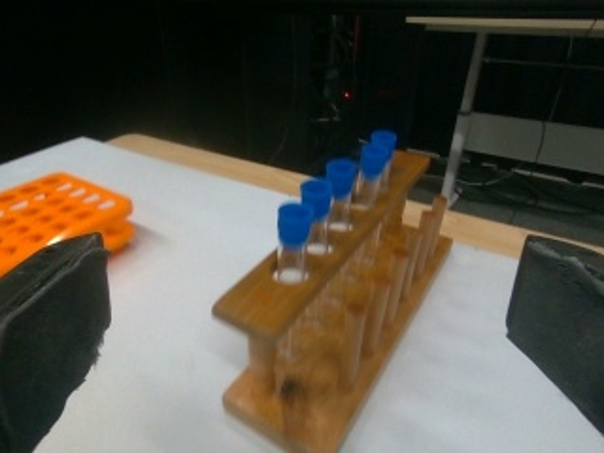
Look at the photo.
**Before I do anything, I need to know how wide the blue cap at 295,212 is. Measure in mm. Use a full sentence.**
Width-wise, the blue cap at 295,212 comes in at 15 millimeters.

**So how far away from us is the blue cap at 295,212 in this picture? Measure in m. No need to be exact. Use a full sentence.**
The blue cap at 295,212 is at a depth of 0.20 meters.

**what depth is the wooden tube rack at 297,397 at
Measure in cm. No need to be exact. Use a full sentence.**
The wooden tube rack at 297,397 sits 23 centimeters from the camera.

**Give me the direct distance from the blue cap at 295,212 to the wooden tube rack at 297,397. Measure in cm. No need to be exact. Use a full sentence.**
From the blue cap at 295,212 to the wooden tube rack at 297,397 it is 11 centimeters.

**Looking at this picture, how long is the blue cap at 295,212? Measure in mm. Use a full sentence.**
The physical length of the blue cap at 295,212 comes to roughly 21 millimeters.

